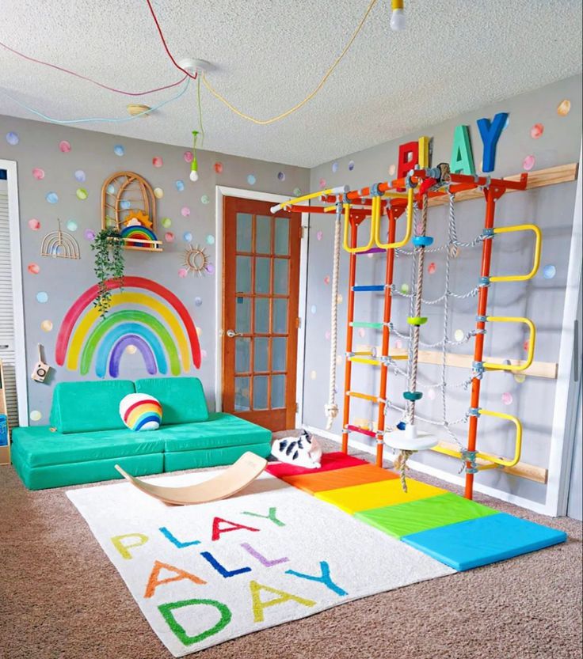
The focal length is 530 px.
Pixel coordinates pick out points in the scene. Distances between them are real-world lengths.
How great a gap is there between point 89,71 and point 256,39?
91 cm

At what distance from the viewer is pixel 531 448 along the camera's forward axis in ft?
8.96

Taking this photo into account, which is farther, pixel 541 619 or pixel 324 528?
pixel 324 528

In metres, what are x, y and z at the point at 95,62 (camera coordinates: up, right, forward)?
(1.25, -0.92, 2.49)

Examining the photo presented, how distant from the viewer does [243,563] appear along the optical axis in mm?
2113

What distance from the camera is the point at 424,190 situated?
2475mm

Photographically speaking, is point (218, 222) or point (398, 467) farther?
point (218, 222)

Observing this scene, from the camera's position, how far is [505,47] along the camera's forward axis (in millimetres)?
2104

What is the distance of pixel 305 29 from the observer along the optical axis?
2150 mm

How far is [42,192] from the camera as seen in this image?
338 centimetres

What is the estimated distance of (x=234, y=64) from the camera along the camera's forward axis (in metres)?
2.48

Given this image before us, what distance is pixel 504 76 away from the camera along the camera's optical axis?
238 centimetres

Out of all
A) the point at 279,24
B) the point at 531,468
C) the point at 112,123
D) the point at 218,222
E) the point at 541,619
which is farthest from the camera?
the point at 218,222

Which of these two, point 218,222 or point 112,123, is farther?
point 218,222

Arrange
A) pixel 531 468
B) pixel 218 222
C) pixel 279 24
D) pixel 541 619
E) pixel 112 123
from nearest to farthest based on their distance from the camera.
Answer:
pixel 541 619 → pixel 279 24 → pixel 531 468 → pixel 112 123 → pixel 218 222

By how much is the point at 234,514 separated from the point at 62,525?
79cm

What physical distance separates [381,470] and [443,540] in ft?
3.19

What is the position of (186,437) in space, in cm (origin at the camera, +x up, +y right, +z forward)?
(-66, -64, 325)

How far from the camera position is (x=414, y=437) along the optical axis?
6.97 ft

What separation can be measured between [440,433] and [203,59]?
2.43 meters

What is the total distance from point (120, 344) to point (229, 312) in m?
0.85

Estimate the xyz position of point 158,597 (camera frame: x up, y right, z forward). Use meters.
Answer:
(-0.94, -0.46, 1.85)

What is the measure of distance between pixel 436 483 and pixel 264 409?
1.63 metres
